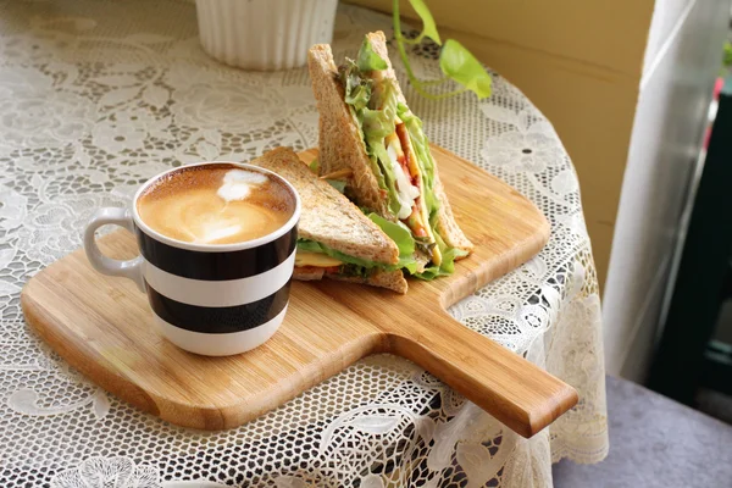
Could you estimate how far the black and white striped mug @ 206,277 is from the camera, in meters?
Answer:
0.613 meters
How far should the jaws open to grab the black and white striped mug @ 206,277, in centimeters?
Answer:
9.1 centimeters
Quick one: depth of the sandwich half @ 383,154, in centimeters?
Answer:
71.5 centimeters
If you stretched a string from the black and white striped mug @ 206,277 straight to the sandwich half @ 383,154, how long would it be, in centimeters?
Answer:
14.8 centimeters
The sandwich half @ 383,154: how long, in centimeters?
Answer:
14.3 centimeters
